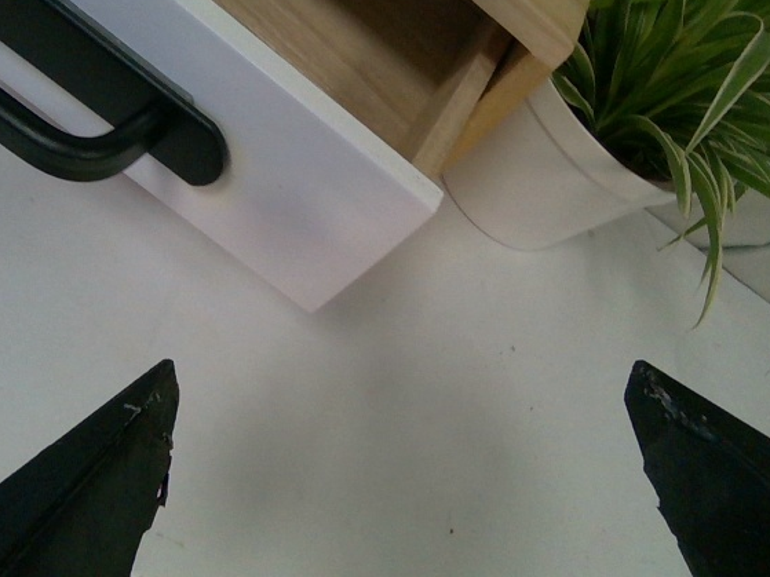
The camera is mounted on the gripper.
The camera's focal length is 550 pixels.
Question: Would lifting the plant located at <672, 77> straight up in the picture leave it on the right side of the image?
Answer: Yes.

Question: When the gripper slides sideways to push the plant located at <672, 77>, which side of the gripper leads, right or left, from the camera's view?
Answer: Right.

Question: Relative to the white pot located at <537, 183>, is steering to the right a move away from or toward it?
Answer: Toward.

